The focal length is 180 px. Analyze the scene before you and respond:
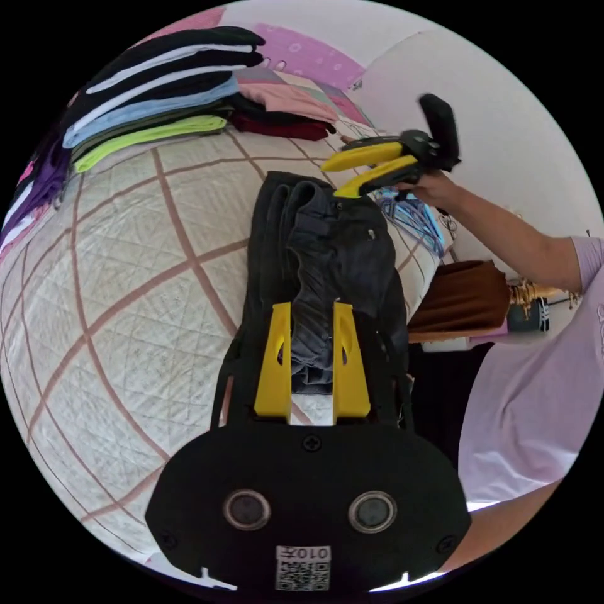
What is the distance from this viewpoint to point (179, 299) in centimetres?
20.9

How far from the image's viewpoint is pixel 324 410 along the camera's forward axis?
290 mm

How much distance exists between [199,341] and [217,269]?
0.109 metres

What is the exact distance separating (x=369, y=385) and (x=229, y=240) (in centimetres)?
28.5

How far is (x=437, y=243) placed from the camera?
686mm

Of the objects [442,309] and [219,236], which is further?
[442,309]

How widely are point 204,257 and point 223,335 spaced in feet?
0.402

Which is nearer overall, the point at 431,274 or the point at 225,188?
the point at 225,188

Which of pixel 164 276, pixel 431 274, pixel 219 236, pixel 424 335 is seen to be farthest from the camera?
pixel 424 335

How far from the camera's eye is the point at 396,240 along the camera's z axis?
0.521 meters

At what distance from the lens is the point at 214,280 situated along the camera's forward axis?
0.239 m

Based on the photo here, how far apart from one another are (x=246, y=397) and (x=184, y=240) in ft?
0.885

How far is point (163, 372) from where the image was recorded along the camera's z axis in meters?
0.177

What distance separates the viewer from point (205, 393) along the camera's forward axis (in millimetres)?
198

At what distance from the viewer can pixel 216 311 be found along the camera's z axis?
231 mm

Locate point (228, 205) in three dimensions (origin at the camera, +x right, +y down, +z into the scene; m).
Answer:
(-0.138, -0.187, 0.272)

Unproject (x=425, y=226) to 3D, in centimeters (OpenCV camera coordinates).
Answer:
(55.4, -37.6, 64.7)

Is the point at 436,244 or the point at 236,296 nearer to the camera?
the point at 236,296

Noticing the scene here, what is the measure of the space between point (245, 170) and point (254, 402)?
0.430 metres

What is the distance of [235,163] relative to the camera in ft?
0.969

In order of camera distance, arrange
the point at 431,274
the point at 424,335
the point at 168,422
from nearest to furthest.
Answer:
the point at 168,422 < the point at 431,274 < the point at 424,335

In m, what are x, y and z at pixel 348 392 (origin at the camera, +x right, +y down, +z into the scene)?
(0.019, 0.036, 0.068)

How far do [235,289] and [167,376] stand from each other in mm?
158
